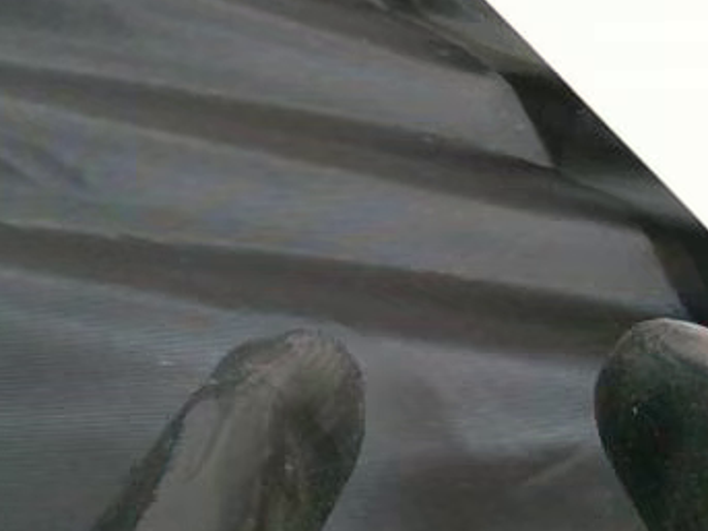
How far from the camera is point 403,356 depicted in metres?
0.178

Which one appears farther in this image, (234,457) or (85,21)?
(85,21)

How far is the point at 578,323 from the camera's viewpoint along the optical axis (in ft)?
0.631

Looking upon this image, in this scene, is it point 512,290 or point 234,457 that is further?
point 512,290

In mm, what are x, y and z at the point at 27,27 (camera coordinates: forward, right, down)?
(229, -85, -61)

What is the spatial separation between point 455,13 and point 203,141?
9.1 centimetres

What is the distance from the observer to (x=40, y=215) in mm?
187

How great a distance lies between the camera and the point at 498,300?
193mm

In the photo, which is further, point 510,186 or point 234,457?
point 510,186

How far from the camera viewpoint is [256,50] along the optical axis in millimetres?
234

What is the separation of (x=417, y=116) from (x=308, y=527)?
0.158 metres

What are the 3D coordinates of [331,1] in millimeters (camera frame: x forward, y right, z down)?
(250, -6, -76)

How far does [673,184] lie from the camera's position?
22.9 centimetres

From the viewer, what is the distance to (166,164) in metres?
0.202

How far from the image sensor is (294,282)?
18.5 centimetres

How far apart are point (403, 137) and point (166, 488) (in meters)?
0.163

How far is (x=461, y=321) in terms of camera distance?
187mm

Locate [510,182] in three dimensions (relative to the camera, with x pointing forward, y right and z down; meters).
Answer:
(0.214, 0.040, -0.021)

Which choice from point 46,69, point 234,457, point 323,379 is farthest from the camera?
point 46,69

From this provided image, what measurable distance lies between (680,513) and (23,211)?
0.506 ft

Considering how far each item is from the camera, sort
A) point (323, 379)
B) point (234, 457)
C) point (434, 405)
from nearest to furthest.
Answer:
point (234, 457) < point (323, 379) < point (434, 405)

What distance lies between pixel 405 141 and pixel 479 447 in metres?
0.087

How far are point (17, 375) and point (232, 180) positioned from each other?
0.068 m
